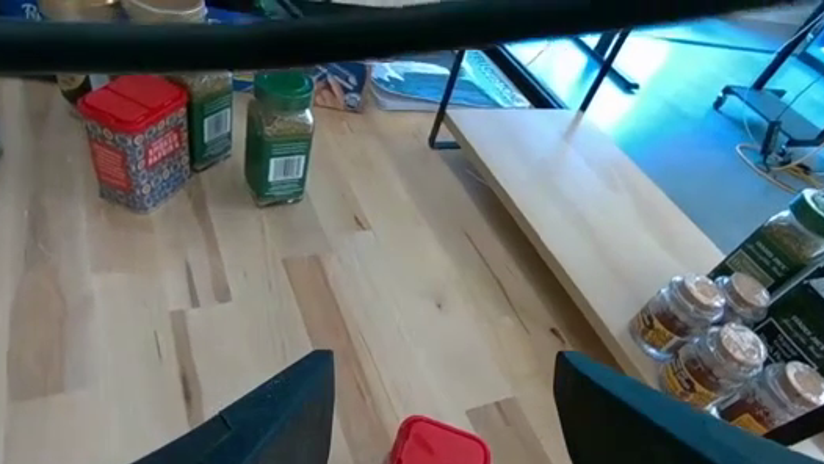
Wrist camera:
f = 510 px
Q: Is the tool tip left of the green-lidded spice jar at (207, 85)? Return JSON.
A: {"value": false}
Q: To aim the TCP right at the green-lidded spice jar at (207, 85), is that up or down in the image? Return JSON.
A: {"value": "up"}
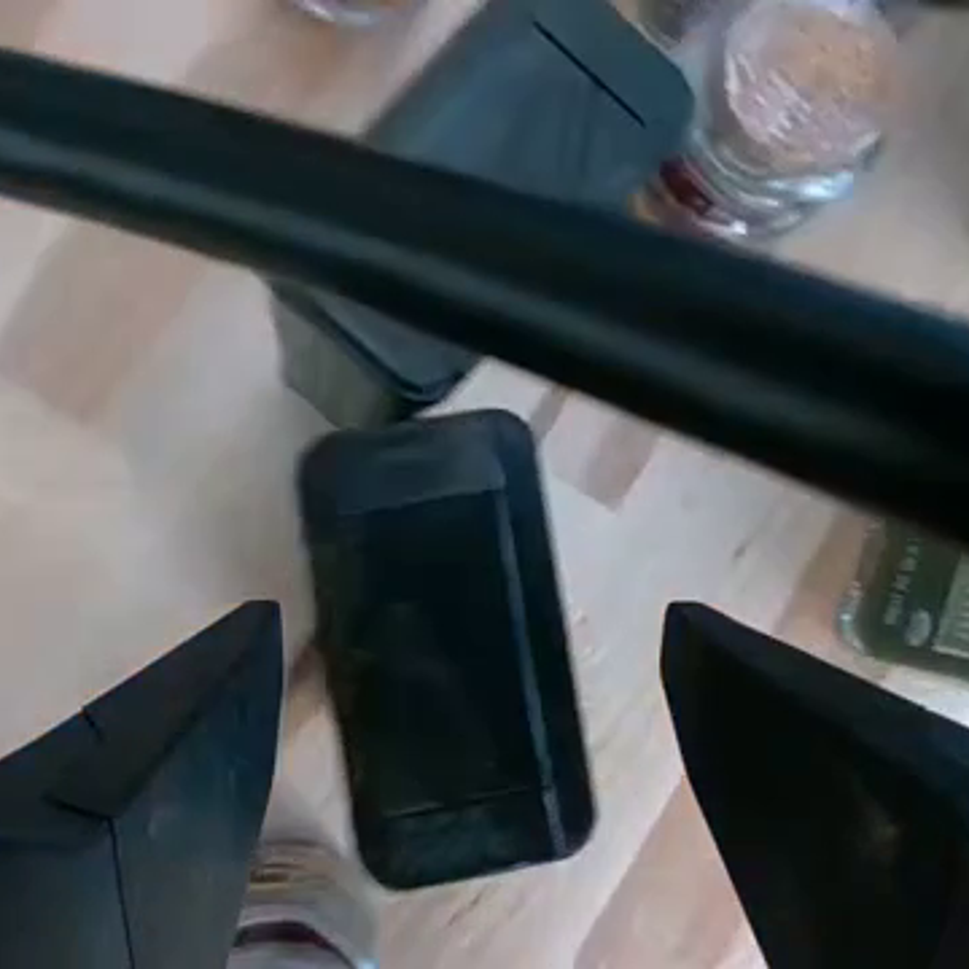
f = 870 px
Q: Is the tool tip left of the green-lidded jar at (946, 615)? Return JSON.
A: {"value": true}
